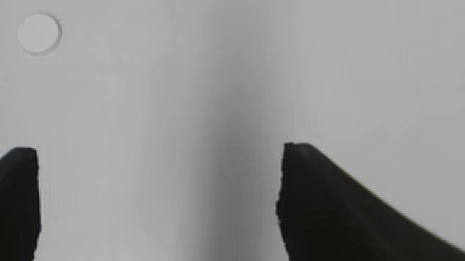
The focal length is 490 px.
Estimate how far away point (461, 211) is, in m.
0.426
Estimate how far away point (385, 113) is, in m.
0.451
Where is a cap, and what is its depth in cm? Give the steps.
Location: (39, 34)
Edge pixels: (24, 50), (55, 18)
Span in the image = √((55 − 24)² + (50 − 18)²) = 45 px
True span ≈ 4.3 cm
Distance from the camera = focal length × true span / span in the image = 490 × 4.3 / 45 = 46.8 cm
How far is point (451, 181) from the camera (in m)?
0.433
